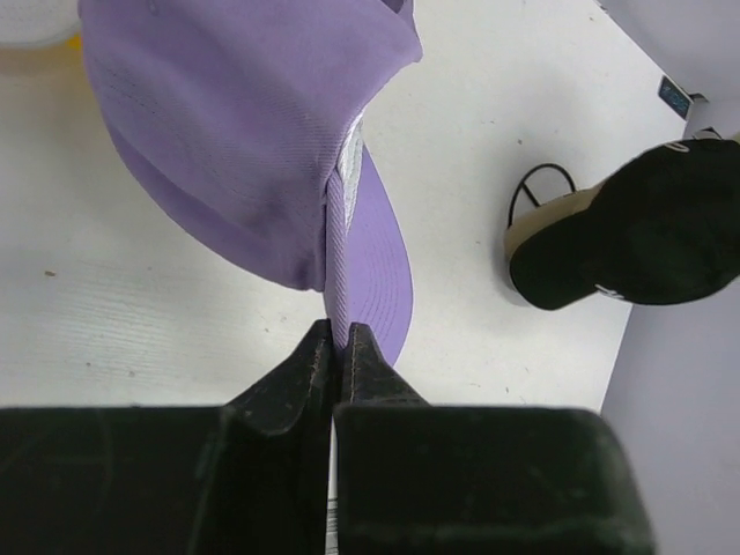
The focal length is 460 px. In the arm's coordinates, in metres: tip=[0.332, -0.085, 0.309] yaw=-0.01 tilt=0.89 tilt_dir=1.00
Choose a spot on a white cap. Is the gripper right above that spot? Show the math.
White cap: at (31, 23)
Spot straight below the gripper: (171, 255)
Gap right in the picture ≈ -0.081 m
Gap up in the picture ≈ 0.145 m
Picture right, in the arm's axes = (cos(yaw), sin(yaw)) = (cos(-0.01), sin(-0.01)) = (1.000, -0.010)
Picture up, in the arm's axes = (-sin(yaw), cos(yaw)) = (0.010, 1.000)
Move = gap right · picture right + gap up · picture up = -0.081 · (1.000, -0.010) + 0.145 · (0.010, 1.000) = (-0.080, 0.146) m
Target = tip + move = (0.332, -0.085) + (-0.080, 0.146) = (0.252, 0.061) m
Length of the move = √((-0.080)² + 0.146²) = 0.166 m
Lined up (within 0.02 m)? 0.166 ≥ 0.02, so no
